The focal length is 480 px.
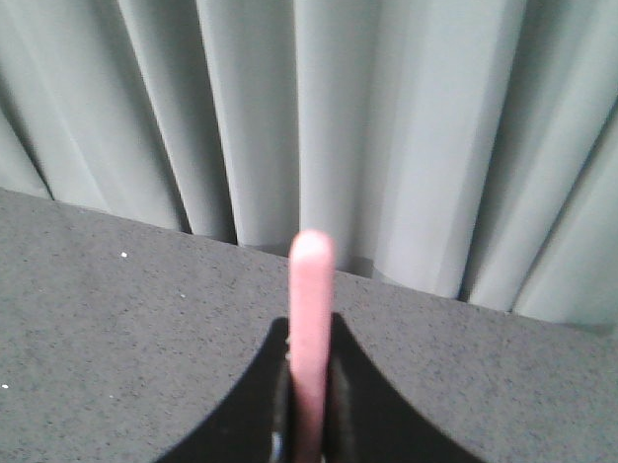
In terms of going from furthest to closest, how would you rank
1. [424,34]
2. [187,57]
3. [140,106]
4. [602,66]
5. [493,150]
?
[140,106]
[187,57]
[493,150]
[424,34]
[602,66]

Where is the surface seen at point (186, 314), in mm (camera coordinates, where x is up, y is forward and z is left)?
(-89, 524, 132)

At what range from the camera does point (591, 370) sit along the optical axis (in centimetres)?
47.2

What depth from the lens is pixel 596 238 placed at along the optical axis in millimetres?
433

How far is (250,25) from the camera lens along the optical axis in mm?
431

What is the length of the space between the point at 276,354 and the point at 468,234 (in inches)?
16.85

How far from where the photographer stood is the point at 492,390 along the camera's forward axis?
1.501 ft

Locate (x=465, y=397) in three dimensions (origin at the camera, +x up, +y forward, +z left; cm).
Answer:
(-15.1, 45.3, -14.3)

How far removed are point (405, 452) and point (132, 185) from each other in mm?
576

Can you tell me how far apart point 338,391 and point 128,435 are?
410 millimetres

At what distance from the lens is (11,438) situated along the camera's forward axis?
0.42 metres

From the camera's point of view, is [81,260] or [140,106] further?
[81,260]

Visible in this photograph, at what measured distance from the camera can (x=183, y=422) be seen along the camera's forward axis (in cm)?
43.7

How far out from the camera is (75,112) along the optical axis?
52.9 cm

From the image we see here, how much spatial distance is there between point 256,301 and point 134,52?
291mm

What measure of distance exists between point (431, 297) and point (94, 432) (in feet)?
1.16

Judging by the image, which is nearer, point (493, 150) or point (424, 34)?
point (424, 34)

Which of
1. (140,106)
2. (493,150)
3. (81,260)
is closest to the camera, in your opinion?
(493,150)

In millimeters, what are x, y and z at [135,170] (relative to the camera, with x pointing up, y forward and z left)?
(72, 571, 204)

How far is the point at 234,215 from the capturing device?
596mm

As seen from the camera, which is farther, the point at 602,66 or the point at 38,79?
the point at 38,79

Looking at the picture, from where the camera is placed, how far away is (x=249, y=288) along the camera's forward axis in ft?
1.80

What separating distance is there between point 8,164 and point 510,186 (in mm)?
608
